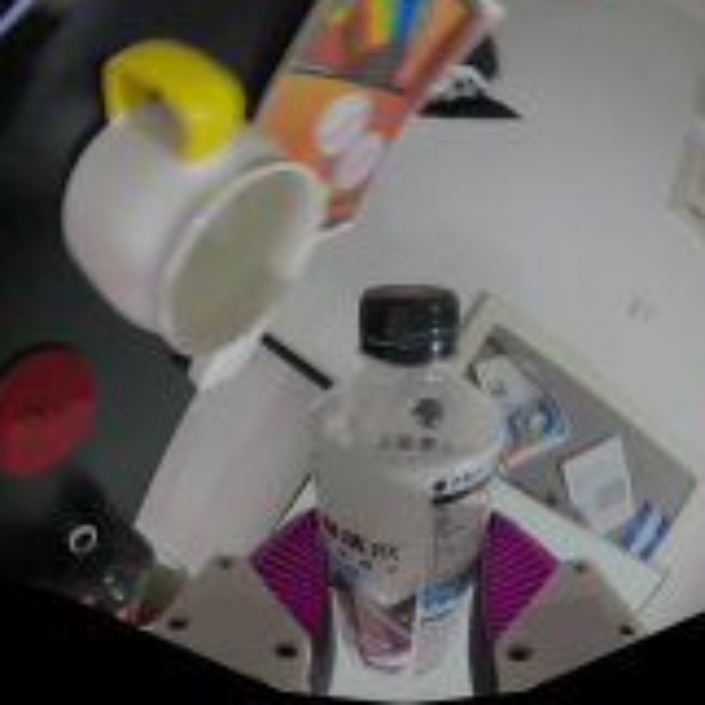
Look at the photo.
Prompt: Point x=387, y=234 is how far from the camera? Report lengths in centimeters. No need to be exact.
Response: 108 centimeters.

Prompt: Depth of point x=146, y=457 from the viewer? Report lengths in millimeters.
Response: 310 millimeters.

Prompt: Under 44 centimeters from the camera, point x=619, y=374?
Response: No.

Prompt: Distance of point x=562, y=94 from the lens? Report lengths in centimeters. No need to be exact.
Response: 102 centimeters.

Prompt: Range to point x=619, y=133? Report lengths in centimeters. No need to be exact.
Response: 98 centimeters.

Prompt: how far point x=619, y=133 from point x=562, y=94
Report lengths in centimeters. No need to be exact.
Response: 26 centimeters.

